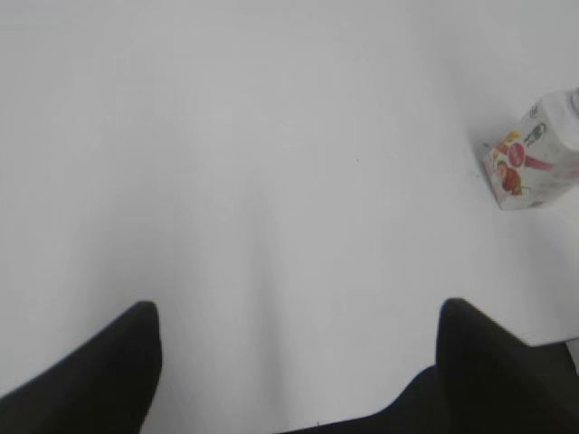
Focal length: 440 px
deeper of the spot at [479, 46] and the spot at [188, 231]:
the spot at [479, 46]
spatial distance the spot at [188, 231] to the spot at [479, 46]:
35.9 centimeters
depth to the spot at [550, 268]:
35.2 centimeters
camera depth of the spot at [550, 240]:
36.3 centimeters
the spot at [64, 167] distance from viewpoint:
39.0 centimeters
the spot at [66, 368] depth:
8.6 centimeters
